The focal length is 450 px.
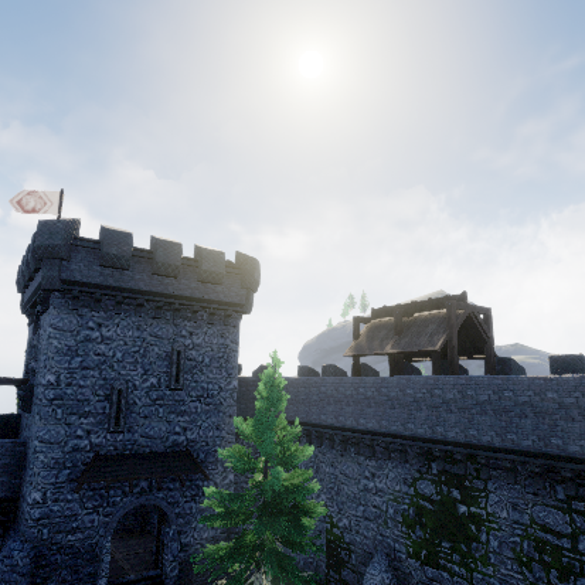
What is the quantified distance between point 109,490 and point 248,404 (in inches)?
384

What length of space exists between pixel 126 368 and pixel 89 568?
876 cm

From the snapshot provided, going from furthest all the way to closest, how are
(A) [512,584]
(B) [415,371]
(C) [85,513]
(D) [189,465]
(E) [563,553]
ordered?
(B) [415,371]
(D) [189,465]
(C) [85,513]
(A) [512,584]
(E) [563,553]

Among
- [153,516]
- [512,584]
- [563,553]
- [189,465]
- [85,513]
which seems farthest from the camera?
[153,516]

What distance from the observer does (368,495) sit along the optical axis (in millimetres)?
21996

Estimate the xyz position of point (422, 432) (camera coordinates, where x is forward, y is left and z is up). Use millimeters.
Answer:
(19413, -5509, -6045)

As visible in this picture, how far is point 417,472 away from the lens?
1996cm

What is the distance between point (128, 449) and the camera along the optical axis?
2130 centimetres

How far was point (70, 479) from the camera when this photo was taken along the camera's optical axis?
64.5 ft

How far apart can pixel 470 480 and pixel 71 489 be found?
1692 cm

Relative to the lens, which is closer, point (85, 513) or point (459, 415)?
point (459, 415)

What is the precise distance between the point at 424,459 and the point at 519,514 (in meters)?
4.20

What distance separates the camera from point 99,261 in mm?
21341

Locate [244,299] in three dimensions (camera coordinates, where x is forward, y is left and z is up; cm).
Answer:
(2584, 280, -50)

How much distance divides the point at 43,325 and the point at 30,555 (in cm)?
1016

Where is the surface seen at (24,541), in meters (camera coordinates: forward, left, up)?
(18.47, 11.25, -10.52)

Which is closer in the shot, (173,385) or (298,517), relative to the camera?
(298,517)

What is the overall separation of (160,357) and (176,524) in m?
8.24

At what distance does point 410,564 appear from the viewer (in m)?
19.6

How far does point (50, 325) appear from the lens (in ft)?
67.0

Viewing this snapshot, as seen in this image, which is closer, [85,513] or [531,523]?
[531,523]

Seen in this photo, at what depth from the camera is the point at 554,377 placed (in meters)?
15.5

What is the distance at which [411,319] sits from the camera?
75.7 feet
